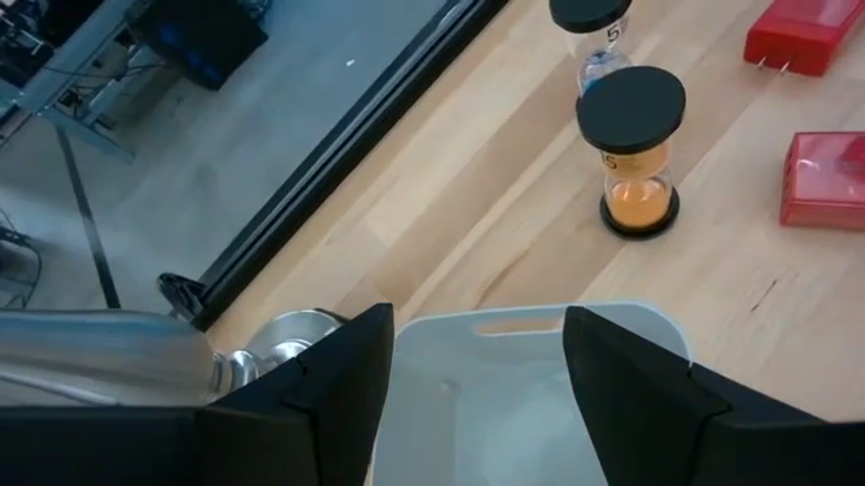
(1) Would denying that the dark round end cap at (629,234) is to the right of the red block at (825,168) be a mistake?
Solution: no
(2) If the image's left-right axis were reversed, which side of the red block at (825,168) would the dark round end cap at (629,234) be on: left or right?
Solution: right
